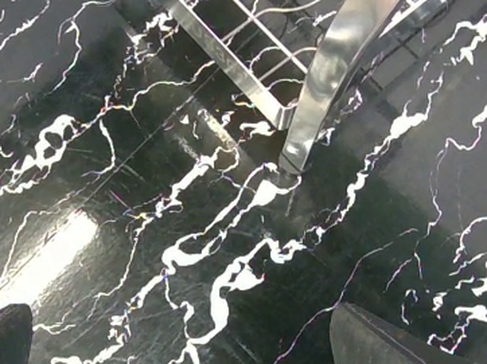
TCP lateral offset to the rack @ 355,43: right: 72 mm
fingers to the rack @ 355,43 forward along the tool axis: 122 mm
